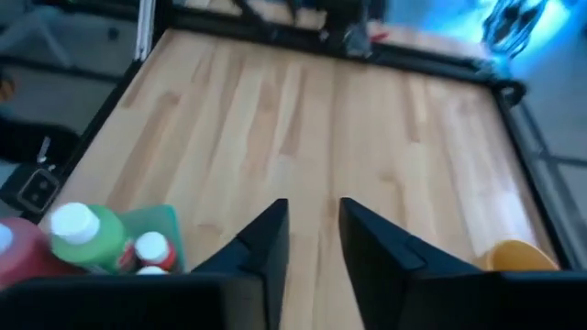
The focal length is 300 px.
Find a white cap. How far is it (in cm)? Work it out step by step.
Position in the image: (74, 220)
Opposite edges: (57, 208), (89, 240)
Size in pixels = sqrt((89 - 57)^2 + (240 - 208)^2) = 45 px
Physical size: about 3.4 cm
Distance = focal length * physical size / size in pixels = 300 * 3.4 / 45 = 22.7 cm
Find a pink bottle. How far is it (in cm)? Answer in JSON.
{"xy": [29, 261], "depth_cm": 23.9}
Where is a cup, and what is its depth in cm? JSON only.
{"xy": [515, 256], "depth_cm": 34.2}
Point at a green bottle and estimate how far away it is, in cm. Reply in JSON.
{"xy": [90, 237], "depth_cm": 23.8}
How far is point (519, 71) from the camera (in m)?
2.297
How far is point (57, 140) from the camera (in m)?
0.719
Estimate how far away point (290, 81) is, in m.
0.596
